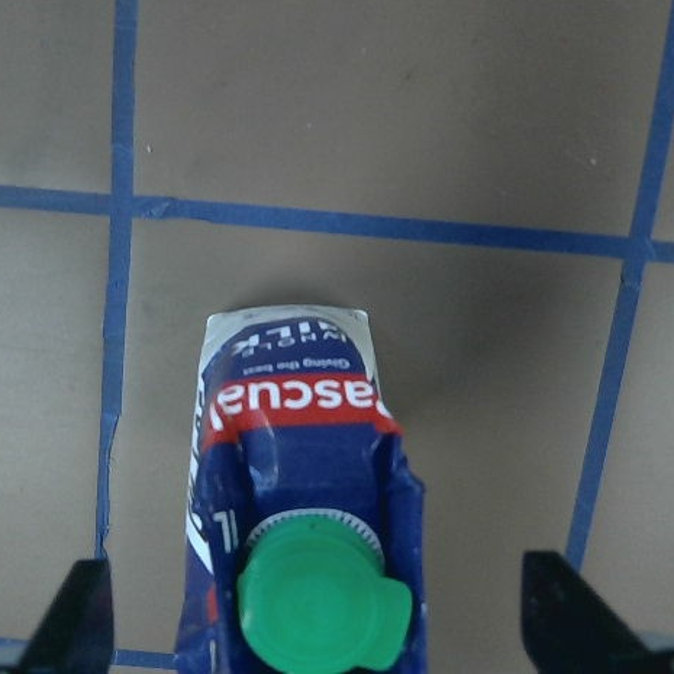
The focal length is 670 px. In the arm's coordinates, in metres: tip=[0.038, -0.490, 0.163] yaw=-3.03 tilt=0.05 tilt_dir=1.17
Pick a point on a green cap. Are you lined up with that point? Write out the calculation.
Green cap: pixel (322, 612)
Going straight down, the gripper lands at: (312, 568)
Offset right in the image ≈ 0.001 m
Offset up in the image ≈ 0.004 m
Image right, in the arm's axes = (cos(yaw), sin(yaw)) = (cos(-3.03), sin(-3.03)) = (-0.994, -0.111)
Image up, in the arm's axes = (-sin(yaw), cos(yaw)) = (0.111, -0.994)
Move = offset right × image right + offset up × image up = 0.001 × (-0.994, -0.111) + 0.004 × (0.111, -0.994) = (-0.001, -0.004) m
Goal = tip + move = (0.038, -0.490) + (-0.001, -0.004) = (0.037, -0.494) m
Distance to move = √((-0.001)² + (-0.004)²) = 0.004 m
Lined up (within 0.02 m)? 0.004 < 0.02, so yes
